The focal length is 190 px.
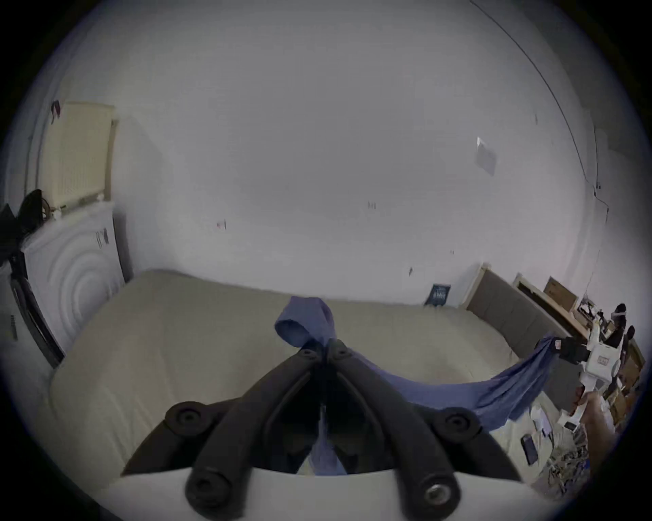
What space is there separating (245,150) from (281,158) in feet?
0.499

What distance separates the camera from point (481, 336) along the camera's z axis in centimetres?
79.6

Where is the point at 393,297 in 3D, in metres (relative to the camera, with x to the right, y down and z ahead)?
(0.389, 0.209, 1.062)

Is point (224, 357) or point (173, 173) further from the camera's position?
point (173, 173)

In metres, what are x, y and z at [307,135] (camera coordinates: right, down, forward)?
(-0.076, -0.499, 0.659)

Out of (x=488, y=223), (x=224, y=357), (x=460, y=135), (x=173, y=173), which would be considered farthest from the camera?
(x=488, y=223)

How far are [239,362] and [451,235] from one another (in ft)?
3.870

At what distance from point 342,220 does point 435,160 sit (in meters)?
0.570

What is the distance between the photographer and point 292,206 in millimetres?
775

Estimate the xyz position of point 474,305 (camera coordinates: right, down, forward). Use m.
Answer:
(1.012, 0.301, 1.038)

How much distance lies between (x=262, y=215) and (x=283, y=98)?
1.655 ft

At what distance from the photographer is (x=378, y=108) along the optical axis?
25.05 inches

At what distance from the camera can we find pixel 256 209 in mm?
757

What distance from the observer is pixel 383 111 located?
2.114ft

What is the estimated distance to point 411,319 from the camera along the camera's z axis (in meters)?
0.898

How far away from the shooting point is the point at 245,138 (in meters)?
0.623

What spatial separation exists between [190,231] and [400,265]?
106.1cm

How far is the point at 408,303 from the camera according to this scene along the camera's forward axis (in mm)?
1074

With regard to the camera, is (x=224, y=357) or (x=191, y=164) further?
(x=191, y=164)

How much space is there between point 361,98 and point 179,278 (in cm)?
114.7

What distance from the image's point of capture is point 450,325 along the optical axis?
0.897 metres

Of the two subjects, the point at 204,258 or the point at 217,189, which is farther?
the point at 204,258

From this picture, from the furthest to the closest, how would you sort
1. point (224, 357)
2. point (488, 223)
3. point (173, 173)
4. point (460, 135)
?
point (488, 223) → point (460, 135) → point (173, 173) → point (224, 357)
